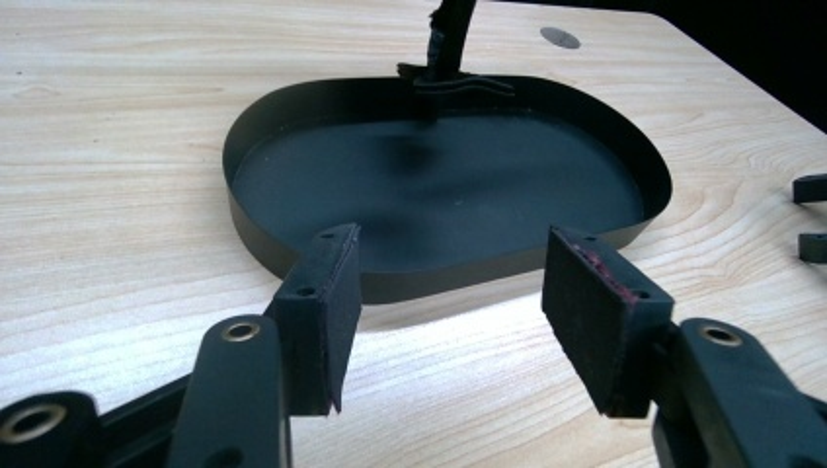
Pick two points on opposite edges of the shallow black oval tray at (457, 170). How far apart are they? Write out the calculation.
Physical size ≈ 28.7 cm
Opposite edges: (231, 192), (670, 186)
Size in pixels = √((670 - 231)² + (192 - 186)²) = 439 px
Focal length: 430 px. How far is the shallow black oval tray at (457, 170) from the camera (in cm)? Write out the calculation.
Depth = focal length · physical size / size in pixels = 430 · 28.7 / 439 = 28.1 cm
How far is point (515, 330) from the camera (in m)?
0.224
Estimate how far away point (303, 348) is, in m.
0.073
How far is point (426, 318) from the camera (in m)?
0.216
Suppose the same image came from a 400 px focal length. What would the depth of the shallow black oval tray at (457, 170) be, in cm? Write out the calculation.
Depth = focal length · physical size / size in pixels = 400 · 28.7 / 439 = 26.2 cm
